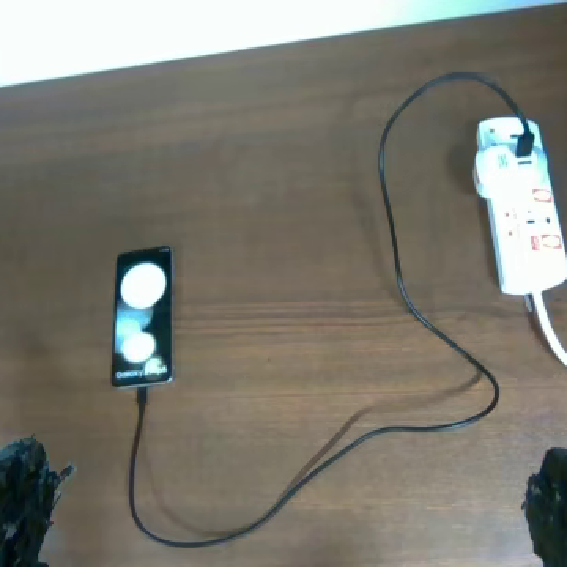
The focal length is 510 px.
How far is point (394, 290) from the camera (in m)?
0.556
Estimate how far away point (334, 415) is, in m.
0.517
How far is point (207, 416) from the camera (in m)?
0.537
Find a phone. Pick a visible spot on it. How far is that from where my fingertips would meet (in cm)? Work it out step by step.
Where the fingertips would meet: pixel (295, 470), depth ≈ 9.5 cm
Phone: pixel (140, 329), depth ≈ 58.1 cm
Forward = object depth − fingertip depth = 58.1 − 9.5 = 48.6 cm
Right of the fingertips ≈ -17.6 cm
Down from the fingertips ≈ 1.9 cm
Straight-line distance = √(forward² + right² + down²) = √(48.6² + (-17.6)² + 1.9²) = 51.7 cm
